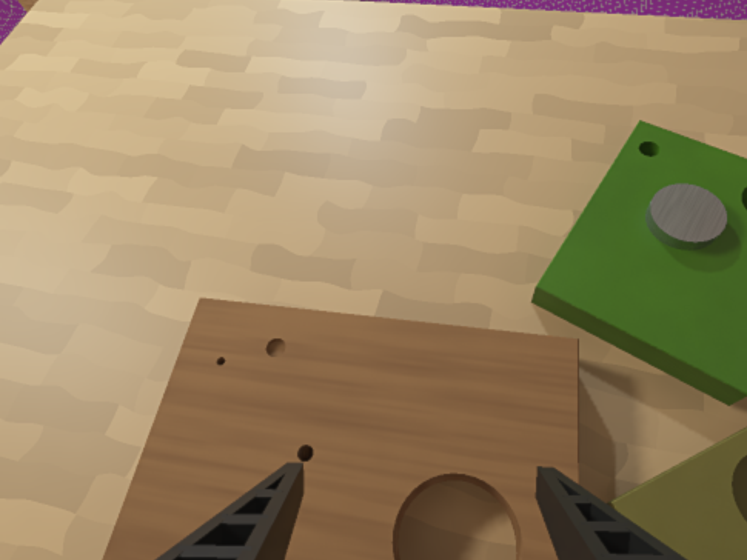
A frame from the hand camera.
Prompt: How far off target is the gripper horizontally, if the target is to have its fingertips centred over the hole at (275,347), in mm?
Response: 97 mm

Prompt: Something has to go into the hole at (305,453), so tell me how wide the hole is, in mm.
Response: 7 mm

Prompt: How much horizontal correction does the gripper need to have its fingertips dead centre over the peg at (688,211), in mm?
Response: 184 mm

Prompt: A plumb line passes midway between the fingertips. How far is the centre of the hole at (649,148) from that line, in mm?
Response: 217 mm

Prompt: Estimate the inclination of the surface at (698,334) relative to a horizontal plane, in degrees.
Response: 0 degrees

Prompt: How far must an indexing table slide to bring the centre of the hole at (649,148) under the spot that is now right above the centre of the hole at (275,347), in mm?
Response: 225 mm

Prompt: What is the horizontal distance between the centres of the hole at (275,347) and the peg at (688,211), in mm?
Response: 210 mm

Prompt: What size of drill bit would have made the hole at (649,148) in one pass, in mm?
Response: 11 mm

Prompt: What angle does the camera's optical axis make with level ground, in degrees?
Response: 61 degrees

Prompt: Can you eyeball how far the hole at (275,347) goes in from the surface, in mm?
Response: 3 mm

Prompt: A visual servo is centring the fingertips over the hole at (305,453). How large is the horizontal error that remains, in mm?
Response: 55 mm

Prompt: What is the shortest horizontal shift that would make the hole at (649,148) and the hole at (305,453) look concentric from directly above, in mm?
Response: 238 mm

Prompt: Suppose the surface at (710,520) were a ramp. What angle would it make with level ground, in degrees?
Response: 0 degrees

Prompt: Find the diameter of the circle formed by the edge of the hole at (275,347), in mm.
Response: 10 mm

